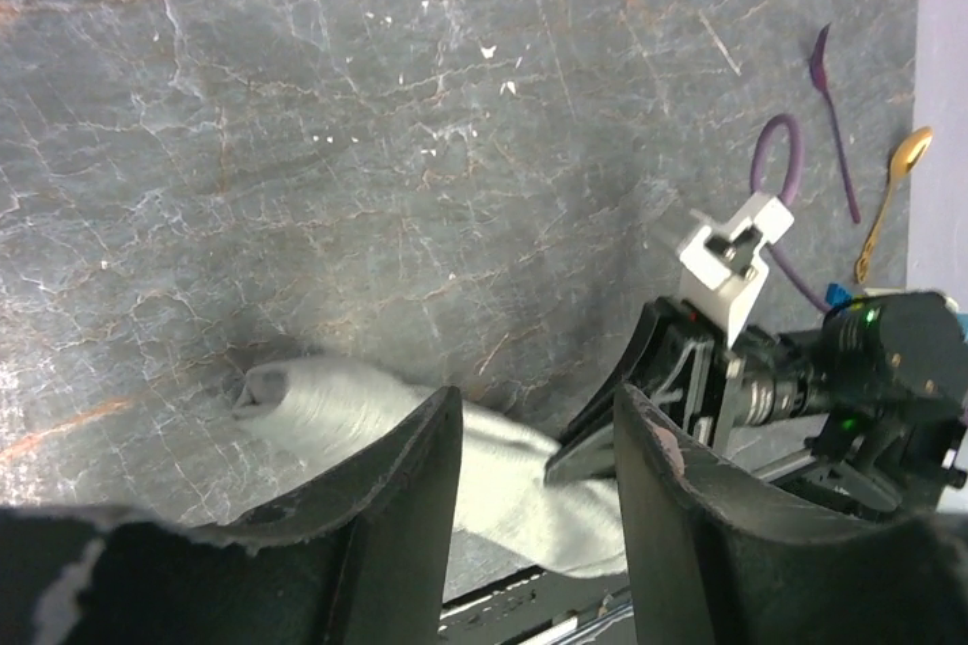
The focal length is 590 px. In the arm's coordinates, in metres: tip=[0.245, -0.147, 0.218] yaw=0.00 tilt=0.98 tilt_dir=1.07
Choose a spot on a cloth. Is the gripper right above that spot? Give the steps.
Cloth: pixel (319, 403)
Going straight down, the gripper lands at: (317, 335)
Offset right in the picture ≈ -0.008 m
Offset up in the picture ≈ -0.031 m
Picture right, in the arm's axes = (cos(yaw), sin(yaw)) = (cos(0.00), sin(0.00)) = (1.000, 0.000)
Picture up, in the arm's axes = (-sin(yaw), cos(yaw)) = (0.000, 1.000)
Move = offset right · picture right + offset up · picture up = -0.008 · (1.000, 0.000) + (-0.031) · (0.000, 1.000) = (-0.008, -0.031) m
New position = tip + move = (0.245, -0.147) + (-0.008, -0.031) = (0.237, -0.178) m
Length of the move = √((-0.008)² + (-0.031)²) = 0.032 m
Lined up (within 0.02 m)? 0.032 ≥ 0.02, so no
